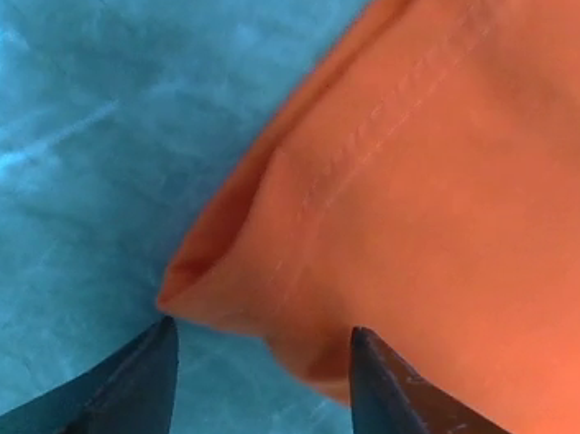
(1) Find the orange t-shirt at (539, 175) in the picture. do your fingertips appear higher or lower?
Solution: Lower.
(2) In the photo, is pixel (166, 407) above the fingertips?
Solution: No.
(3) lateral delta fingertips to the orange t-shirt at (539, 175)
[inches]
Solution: Right by 2.6 inches.
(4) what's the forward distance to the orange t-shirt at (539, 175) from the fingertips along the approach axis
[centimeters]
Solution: 3.3 centimeters.
